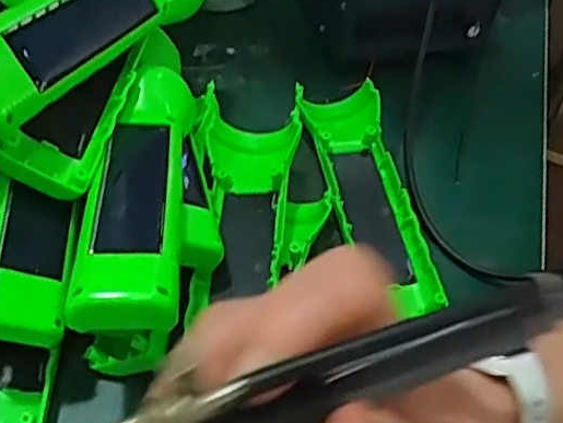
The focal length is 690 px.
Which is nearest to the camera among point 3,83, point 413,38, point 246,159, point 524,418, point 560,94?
point 524,418

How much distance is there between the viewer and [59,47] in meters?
0.306

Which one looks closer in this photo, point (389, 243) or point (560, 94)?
point (389, 243)

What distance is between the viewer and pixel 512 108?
506mm

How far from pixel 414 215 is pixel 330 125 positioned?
0.090 meters

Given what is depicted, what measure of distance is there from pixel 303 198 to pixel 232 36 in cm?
15.7

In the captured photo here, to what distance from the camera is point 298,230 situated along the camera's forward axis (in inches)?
15.59

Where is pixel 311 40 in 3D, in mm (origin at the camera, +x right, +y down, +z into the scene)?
(21, -119, 482)

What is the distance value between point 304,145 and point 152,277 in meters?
0.190

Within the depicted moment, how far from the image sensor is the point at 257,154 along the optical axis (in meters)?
0.393

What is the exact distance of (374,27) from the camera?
456 mm

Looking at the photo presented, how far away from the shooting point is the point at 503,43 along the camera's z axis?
50.5 centimetres

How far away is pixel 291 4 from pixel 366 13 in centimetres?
7.6

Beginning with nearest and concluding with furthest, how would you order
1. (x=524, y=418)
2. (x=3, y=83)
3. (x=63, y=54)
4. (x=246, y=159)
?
(x=524, y=418)
(x=3, y=83)
(x=63, y=54)
(x=246, y=159)

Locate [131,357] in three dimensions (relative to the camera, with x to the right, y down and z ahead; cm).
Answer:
(-6.9, 6.7, 32.0)

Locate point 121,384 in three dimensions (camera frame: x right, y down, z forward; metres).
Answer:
(-0.078, 0.084, 0.339)

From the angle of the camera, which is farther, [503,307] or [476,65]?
[476,65]

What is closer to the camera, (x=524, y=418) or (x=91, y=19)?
(x=524, y=418)

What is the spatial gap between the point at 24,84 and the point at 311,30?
255 millimetres

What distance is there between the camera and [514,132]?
0.521m

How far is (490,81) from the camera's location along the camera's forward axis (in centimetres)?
49.1

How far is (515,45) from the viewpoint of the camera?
508mm
